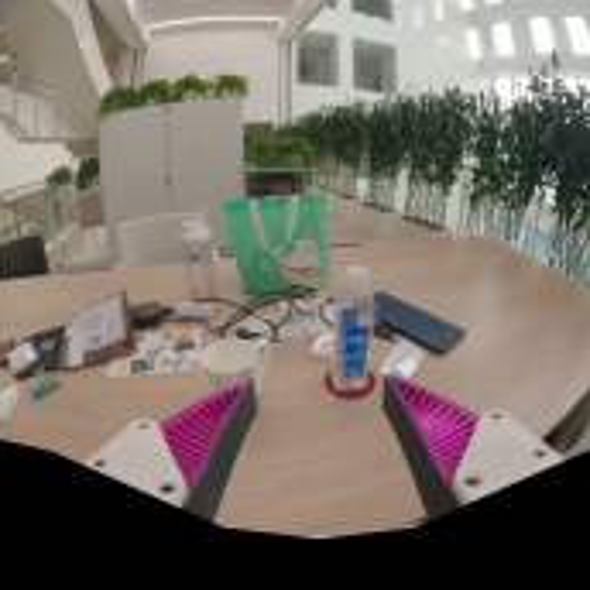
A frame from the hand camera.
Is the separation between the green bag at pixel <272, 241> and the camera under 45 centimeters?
No
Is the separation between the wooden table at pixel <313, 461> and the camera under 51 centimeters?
Yes
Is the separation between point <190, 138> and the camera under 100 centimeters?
No
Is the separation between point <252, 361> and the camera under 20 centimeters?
No
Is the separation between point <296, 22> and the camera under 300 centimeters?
No
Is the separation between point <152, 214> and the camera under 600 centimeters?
Yes
